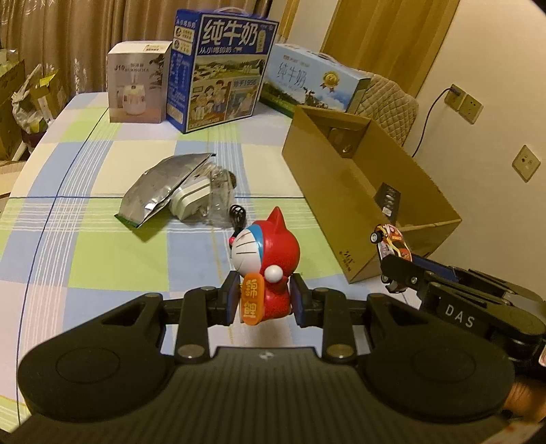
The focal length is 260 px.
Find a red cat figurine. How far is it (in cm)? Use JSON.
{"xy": [264, 248], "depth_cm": 14.7}
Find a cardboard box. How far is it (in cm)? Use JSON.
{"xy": [340, 157], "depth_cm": 37.6}
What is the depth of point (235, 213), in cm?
39.8
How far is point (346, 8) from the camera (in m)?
0.574
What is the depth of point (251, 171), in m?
0.516
